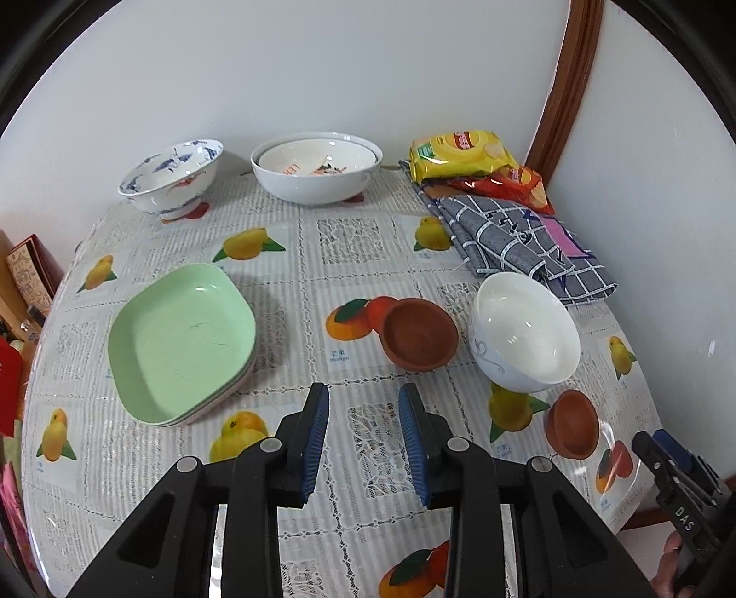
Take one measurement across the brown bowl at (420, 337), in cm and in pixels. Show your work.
True size ≈ 6.7 cm
Edges: (382, 327), (457, 343)
Size in the image = √((457 − 382)² + (343 − 327)²) = 77 px
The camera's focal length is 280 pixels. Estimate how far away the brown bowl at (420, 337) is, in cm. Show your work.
Distance = focal length × true size / size in the image = 280 × 6.7 / 77 = 24.4 cm
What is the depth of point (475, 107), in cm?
42.6
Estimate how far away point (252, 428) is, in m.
0.203
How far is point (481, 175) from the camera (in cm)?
40.7
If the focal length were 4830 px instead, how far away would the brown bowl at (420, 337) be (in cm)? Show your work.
Distance = focal length × true size / size in the image = 4830 × 6.7 / 77 = 420.3 cm
